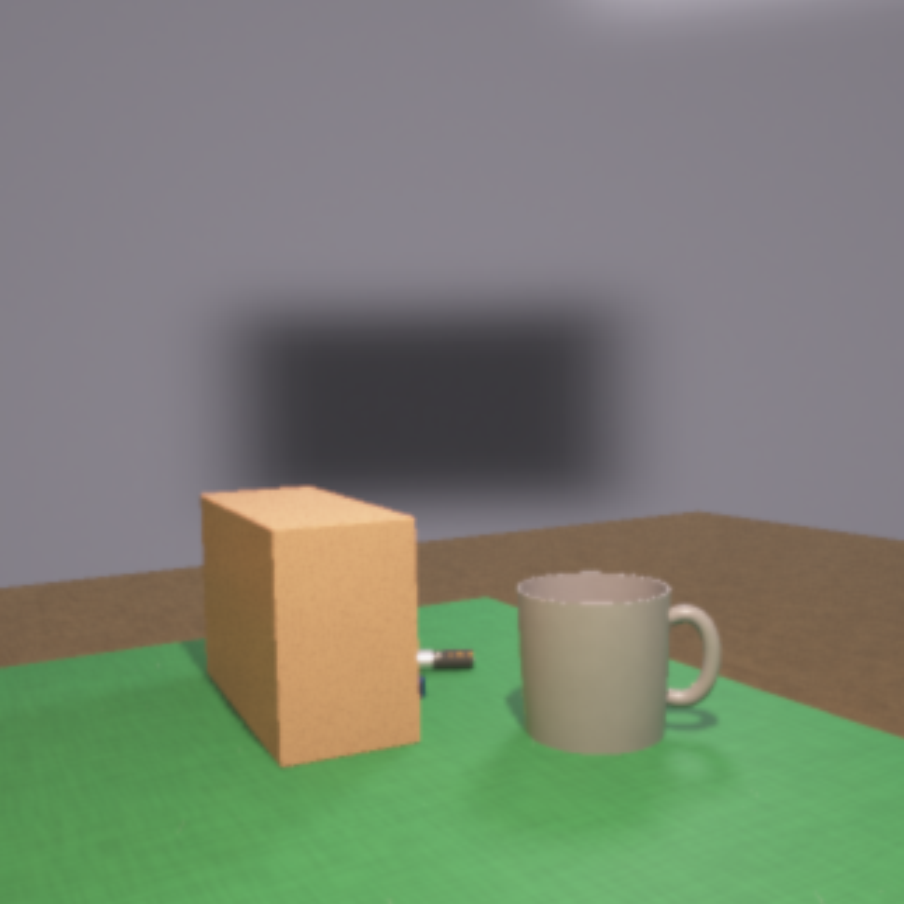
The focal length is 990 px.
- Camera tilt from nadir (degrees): 86°
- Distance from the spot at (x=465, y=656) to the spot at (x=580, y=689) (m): 0.17 m
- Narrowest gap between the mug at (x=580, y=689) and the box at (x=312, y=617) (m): 0.06 m
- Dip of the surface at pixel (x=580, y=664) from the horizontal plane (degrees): 88°
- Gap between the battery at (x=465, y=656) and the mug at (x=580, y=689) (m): 0.10 m
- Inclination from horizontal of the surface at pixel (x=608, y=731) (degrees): 86°
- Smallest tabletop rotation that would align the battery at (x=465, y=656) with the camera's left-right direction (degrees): 2°
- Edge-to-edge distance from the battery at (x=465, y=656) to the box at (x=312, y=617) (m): 0.04 m
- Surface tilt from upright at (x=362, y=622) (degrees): 0°
